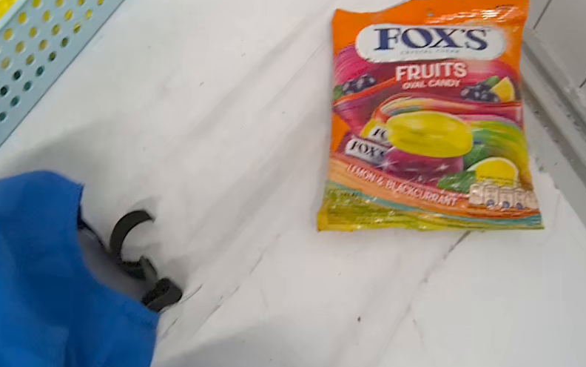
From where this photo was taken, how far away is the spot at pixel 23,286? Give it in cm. about 24.8 centimeters
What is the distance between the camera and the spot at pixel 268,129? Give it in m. about 0.371 meters
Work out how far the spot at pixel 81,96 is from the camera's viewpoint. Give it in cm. about 39.0 centimeters
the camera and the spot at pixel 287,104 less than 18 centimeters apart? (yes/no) no
